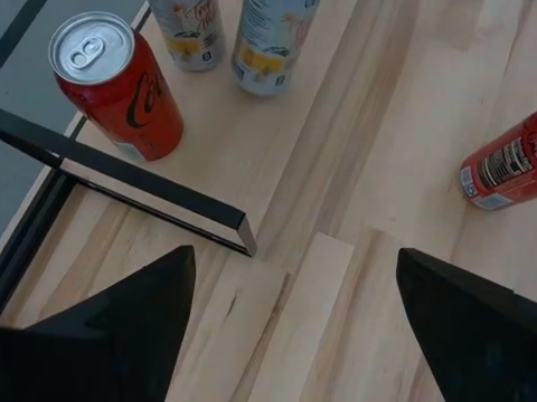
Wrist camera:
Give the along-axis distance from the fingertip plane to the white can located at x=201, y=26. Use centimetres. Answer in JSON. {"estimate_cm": 23.6}
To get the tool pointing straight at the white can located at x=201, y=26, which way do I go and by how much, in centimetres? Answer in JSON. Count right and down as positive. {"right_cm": -7.0, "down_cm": -9.3}
